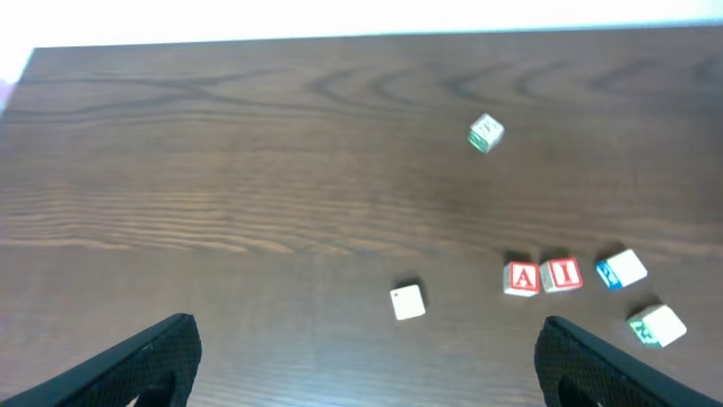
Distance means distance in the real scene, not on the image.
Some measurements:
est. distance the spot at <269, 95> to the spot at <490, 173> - 13.3 inches
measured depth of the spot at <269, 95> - 21.7 inches
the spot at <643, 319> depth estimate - 14.5 inches
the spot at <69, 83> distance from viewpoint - 23.6 inches
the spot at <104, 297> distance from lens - 18.2 inches
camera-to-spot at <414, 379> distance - 15.6 inches
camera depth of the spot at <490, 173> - 18.6 inches
